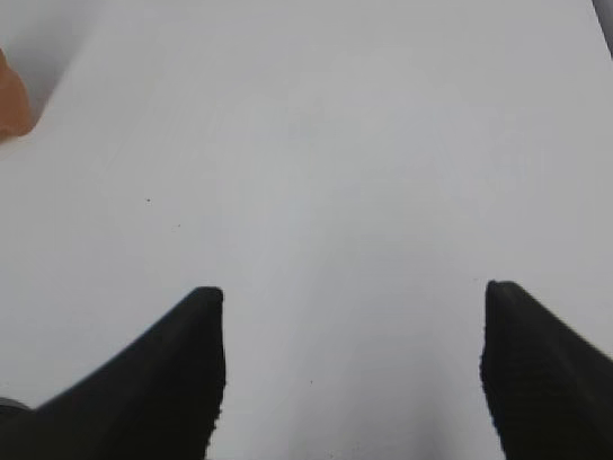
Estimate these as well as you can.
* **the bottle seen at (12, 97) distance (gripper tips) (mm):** 400
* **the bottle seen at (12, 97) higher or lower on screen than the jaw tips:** higher
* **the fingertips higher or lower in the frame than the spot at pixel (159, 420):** higher
